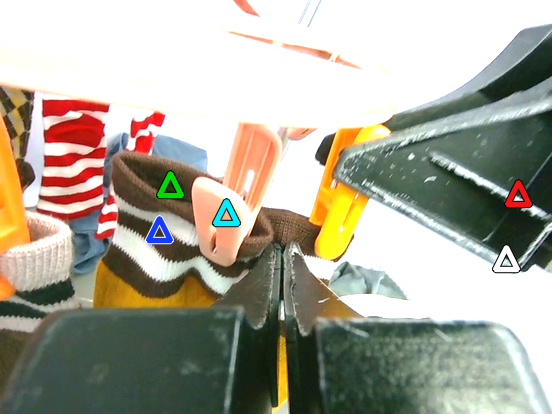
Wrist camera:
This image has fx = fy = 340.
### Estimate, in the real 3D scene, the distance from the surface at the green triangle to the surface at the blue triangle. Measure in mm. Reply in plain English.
That's roughly 19 millimeters.

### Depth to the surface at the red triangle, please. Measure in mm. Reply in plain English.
132 millimeters from the camera.

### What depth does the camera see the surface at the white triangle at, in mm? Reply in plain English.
It's 130 millimeters away.

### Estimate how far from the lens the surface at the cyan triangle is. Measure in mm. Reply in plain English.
121 millimeters.

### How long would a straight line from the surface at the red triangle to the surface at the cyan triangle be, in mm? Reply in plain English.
The distance is about 114 millimeters.

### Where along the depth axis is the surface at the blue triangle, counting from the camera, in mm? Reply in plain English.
Depth: 138 millimeters.

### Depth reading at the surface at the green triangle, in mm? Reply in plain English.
It's roughly 142 millimeters from the lens.

